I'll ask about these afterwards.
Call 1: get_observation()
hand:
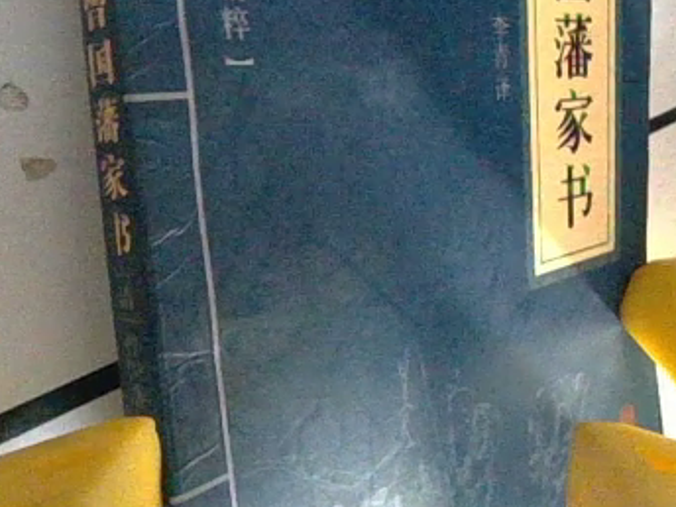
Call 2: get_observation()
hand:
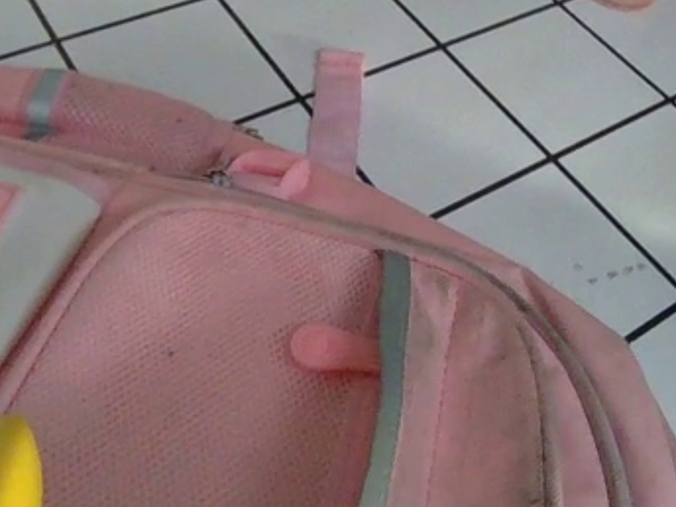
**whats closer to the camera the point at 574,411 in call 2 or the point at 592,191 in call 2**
the point at 574,411 in call 2

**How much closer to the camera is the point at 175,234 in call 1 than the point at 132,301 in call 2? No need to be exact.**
129 mm

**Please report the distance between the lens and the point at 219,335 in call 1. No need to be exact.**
108 mm

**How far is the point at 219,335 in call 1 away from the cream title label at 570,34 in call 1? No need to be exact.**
95 mm

